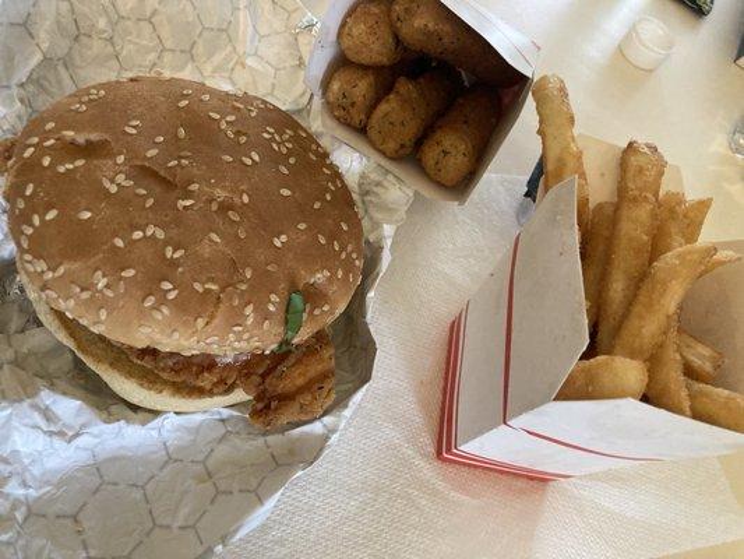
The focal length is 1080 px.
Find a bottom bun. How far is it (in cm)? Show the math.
Location: (124, 366)
Opposite edges: (18, 271), (247, 400)
Size in the image = sqrt((247 - 18)^2 + (400 - 271)^2) = 263 px
Actual size ≈ 8.6 cm
Distance = focal length * actual size / size in the image = 1080 * 8.6 / 263 = 35.3 cm
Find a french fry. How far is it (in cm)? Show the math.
Location: (630, 236)
Opposite edges: (607, 351), (649, 144)
Size in the image = sqrt((649 - 607)^2 + (351 - 144)^2) = 211 px
Actual size ≈ 6.8 cm
Distance = focal length * actual size / size in the image = 1080 * 6.8 / 211 = 34.8 cm
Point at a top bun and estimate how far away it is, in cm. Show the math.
Location: (182, 217)
Opposite edges: (9, 175), (360, 262)
Size in the image = sqrt((360 - 9)^2 + (262 - 175)^2) = 362 px
Actual size ≈ 11.3 cm
Distance = focal length * actual size / size in the image = 1080 * 11.3 / 362 = 33.7 cm
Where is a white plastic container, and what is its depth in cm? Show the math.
Location: (646, 44)
Opposite edges: (631, 63), (662, 23)
Size in the image = sqrt((662 - 631)^2 + (63 - 23)^2) = 51 px
Actual size ≈ 2.7 cm
Distance = focal length * actual size / size in the image = 1080 * 2.7 / 51 = 57.2 cm
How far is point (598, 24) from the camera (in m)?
0.580
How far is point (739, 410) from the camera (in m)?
0.320
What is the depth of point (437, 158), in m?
0.433
